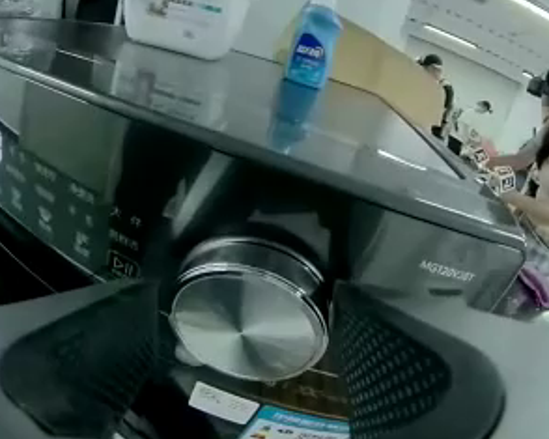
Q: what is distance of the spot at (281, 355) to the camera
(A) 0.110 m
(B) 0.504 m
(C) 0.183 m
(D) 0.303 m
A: (A)
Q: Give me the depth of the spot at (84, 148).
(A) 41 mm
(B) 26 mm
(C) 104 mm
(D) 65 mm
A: (C)
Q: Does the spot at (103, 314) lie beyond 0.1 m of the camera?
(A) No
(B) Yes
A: (A)
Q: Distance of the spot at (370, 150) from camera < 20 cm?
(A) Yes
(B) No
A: (A)
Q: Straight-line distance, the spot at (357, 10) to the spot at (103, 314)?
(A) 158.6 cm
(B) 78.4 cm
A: (A)
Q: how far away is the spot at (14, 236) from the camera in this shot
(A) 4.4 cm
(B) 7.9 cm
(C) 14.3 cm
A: (C)
